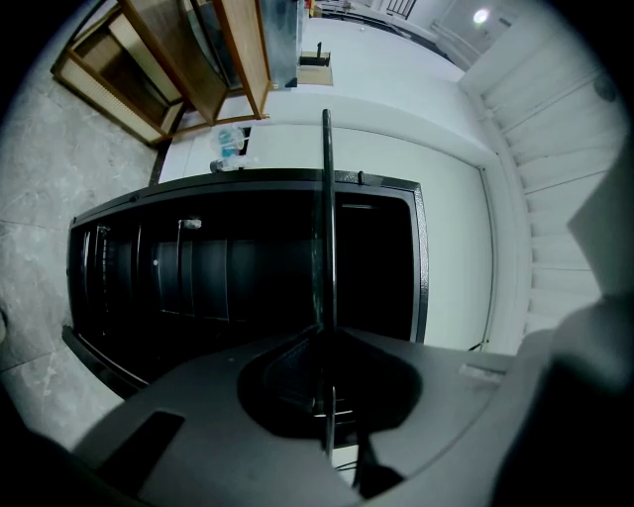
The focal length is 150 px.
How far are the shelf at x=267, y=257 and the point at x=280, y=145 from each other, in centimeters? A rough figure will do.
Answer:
~68cm
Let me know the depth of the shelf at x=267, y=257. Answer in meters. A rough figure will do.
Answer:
~0.46m
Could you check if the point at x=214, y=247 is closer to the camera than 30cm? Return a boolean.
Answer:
false
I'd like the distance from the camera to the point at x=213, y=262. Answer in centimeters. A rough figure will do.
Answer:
~44cm
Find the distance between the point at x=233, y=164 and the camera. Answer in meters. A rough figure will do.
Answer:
~0.64m
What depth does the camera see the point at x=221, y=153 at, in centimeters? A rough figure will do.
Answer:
~61cm
